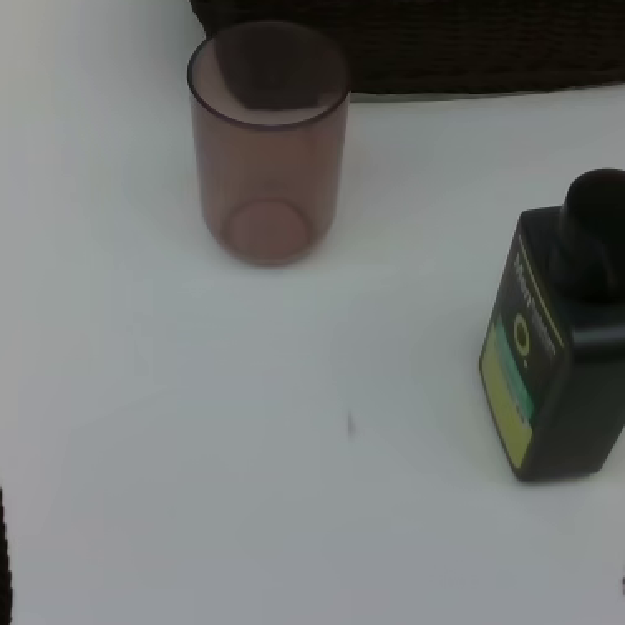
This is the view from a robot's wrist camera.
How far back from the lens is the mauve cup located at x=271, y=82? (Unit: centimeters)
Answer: 44
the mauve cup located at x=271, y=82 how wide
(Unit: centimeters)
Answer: 6
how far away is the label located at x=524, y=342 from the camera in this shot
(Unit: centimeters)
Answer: 37
